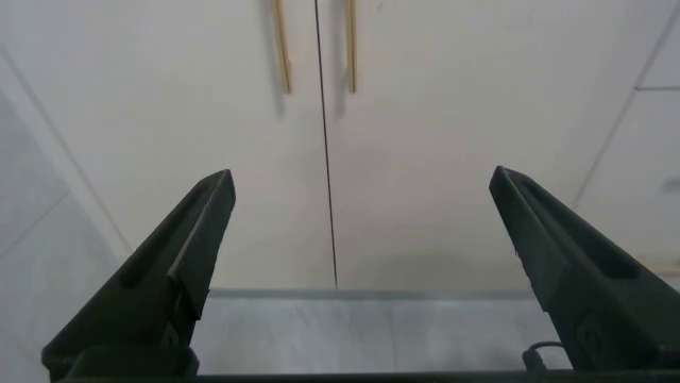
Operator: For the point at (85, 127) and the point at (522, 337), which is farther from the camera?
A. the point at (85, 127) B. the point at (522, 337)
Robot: B.
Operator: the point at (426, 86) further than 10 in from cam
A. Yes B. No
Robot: A.
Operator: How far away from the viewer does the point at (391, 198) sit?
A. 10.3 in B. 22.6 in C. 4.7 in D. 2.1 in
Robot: B.
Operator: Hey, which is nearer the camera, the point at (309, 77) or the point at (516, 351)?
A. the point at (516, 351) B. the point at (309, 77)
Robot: B.
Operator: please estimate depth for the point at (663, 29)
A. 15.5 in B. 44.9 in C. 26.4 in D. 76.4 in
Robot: A.
